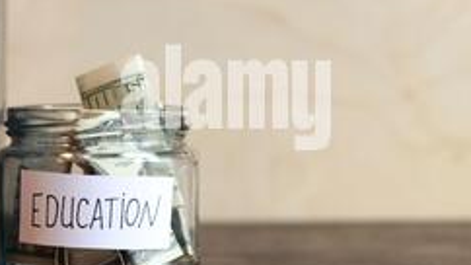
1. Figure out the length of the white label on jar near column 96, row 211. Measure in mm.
63 millimeters
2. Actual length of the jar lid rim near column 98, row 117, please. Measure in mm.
77 millimeters
